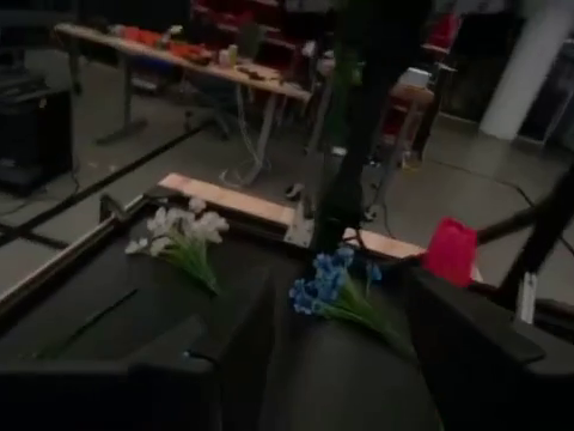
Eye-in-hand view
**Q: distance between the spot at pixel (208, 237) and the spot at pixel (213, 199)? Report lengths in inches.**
6.5 inches

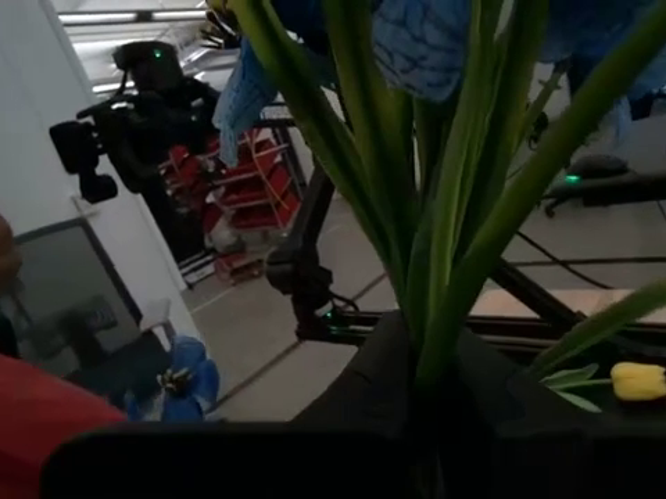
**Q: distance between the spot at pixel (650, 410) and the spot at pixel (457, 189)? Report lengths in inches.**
16.8 inches

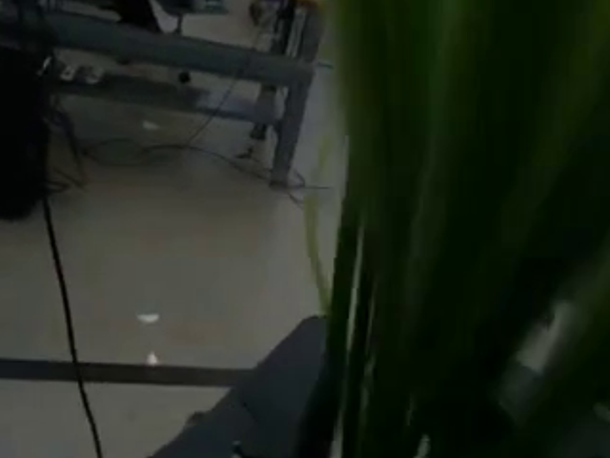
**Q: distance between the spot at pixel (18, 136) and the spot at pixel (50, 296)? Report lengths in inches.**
21.4 inches

